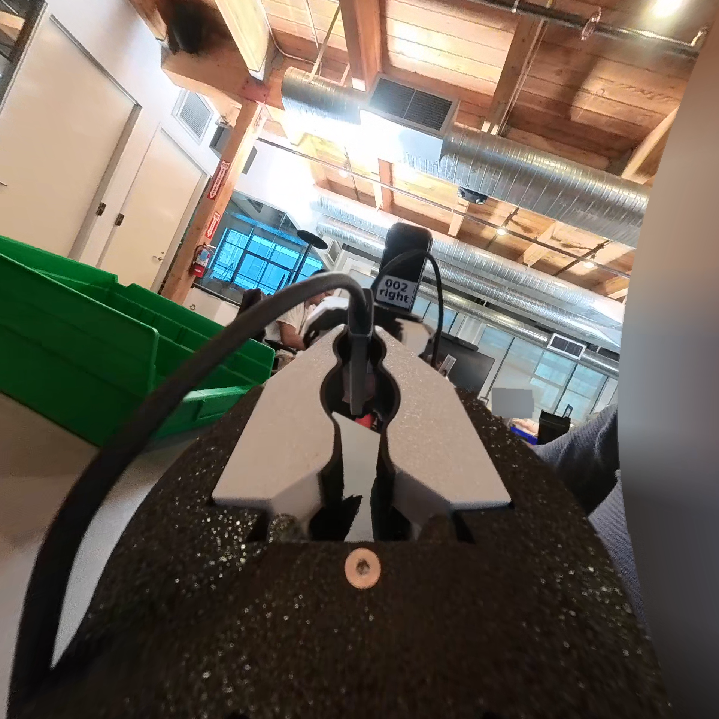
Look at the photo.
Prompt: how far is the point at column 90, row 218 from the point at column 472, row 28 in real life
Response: Around 4.24 metres.

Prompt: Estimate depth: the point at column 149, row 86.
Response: 3.46 metres, roughly.

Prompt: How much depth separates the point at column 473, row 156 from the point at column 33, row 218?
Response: Around 0.68 metres, I think.

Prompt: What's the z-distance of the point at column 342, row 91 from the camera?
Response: The point at column 342, row 91 sits about 2.51 metres away.

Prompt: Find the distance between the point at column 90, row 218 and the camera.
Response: I'd say 3.49 metres.

